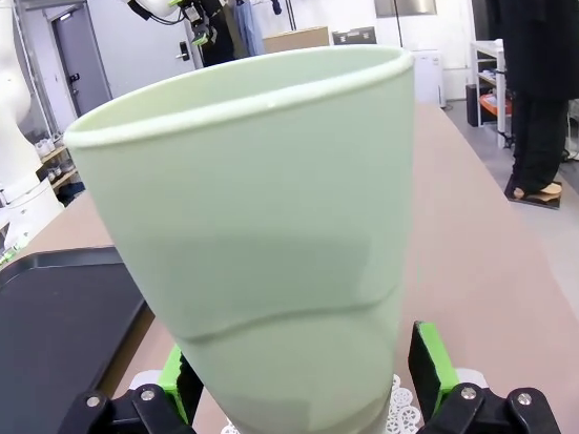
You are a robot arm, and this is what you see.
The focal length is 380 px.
Weighing the point at x=340, y=366 against the point at x=445, y=209 for camera distance, the nearer is the point at x=340, y=366.
Weighing the point at x=126, y=238 against the point at x=419, y=119 for camera distance, the nearer is the point at x=126, y=238.
Weighing the point at x=127, y=307 against the point at x=500, y=122 for camera distance, the nearer is the point at x=127, y=307.
